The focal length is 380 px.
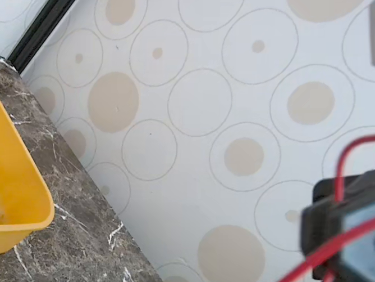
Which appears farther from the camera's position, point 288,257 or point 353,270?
point 288,257

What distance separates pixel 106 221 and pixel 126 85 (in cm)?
25.3

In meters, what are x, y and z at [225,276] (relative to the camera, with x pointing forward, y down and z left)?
(0.679, 0.216, -0.062)

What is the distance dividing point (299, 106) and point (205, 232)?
227mm

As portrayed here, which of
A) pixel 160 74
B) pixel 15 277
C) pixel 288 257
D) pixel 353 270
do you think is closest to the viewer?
pixel 353 270

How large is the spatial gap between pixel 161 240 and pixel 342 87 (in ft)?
1.12

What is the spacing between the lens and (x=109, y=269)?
50.7 centimetres

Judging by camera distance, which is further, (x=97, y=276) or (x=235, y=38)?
(x=235, y=38)

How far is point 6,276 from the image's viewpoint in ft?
1.08

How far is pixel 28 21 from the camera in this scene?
73.3 cm

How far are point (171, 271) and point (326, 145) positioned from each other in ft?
0.99

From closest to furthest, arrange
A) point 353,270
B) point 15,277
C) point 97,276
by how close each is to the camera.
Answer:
point 353,270 < point 15,277 < point 97,276

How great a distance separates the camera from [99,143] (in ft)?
2.42

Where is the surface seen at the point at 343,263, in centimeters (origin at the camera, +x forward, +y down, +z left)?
(13.1, 3.5, -4.4)

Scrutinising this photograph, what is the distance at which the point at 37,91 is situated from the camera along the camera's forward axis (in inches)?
30.39

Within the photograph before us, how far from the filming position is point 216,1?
0.70 meters

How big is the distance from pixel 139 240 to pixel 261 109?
0.949ft

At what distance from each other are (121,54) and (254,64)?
0.744ft

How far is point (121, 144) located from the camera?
72.7 centimetres

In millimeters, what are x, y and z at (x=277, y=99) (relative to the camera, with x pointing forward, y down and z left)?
(677, -53, -123)

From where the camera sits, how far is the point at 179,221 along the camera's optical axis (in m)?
0.70

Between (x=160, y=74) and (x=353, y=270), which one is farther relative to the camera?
(x=160, y=74)

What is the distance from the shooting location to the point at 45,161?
0.56m
